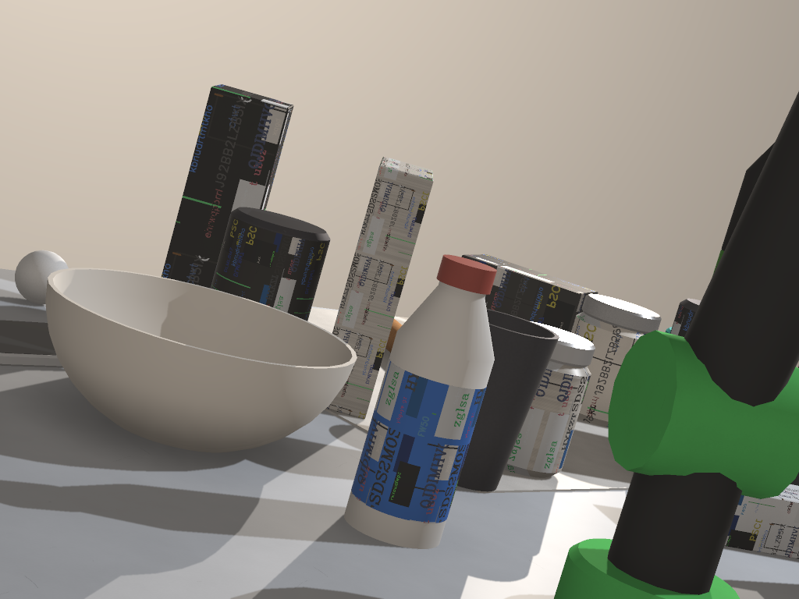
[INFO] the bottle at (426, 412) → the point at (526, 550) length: 12.4 cm.
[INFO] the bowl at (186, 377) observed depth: 84.4 cm.
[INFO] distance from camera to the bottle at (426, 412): 82.7 cm.
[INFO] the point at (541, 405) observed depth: 104.7 cm.
